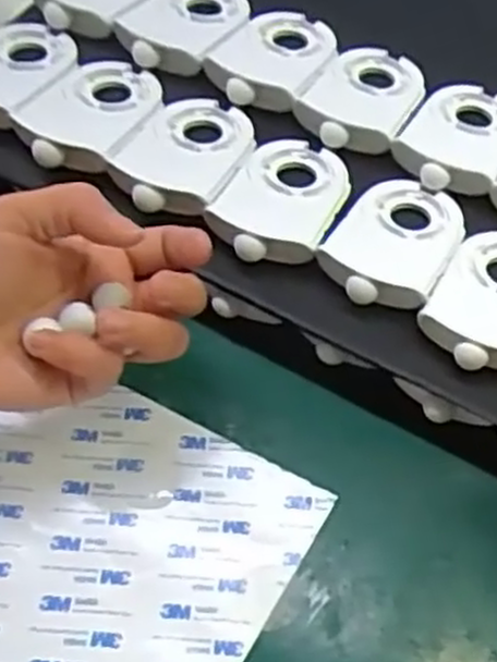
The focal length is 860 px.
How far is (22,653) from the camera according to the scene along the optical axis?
13.89 inches

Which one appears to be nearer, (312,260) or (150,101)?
(312,260)

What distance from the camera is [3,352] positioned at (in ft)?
1.174

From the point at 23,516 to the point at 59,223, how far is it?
132 millimetres

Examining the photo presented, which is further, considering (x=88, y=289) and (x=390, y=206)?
(x=390, y=206)

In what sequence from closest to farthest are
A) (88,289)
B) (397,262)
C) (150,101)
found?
(88,289)
(397,262)
(150,101)

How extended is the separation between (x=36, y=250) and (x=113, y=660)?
16.9 cm

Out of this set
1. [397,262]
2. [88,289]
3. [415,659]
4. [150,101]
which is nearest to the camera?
[415,659]

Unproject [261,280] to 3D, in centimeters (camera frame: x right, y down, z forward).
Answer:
(0.7, -2.4, 42.5)

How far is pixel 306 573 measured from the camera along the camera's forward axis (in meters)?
0.371

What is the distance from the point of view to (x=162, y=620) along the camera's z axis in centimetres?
36.0

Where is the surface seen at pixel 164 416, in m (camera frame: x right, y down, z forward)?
(-0.040, 0.042, 0.416)

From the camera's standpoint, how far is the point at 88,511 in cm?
38.9

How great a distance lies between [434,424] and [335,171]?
14.6 cm

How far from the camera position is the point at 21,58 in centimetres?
50.6

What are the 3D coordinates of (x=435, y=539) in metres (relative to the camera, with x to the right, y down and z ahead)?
(0.084, 0.094, 0.375)

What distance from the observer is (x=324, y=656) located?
1.147 ft

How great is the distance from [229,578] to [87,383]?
10.3 centimetres

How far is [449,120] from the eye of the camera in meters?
0.480

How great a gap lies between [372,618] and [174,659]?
0.084m

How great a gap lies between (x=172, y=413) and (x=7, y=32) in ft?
0.808

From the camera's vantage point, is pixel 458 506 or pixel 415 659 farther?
pixel 458 506

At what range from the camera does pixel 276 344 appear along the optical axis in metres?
0.441
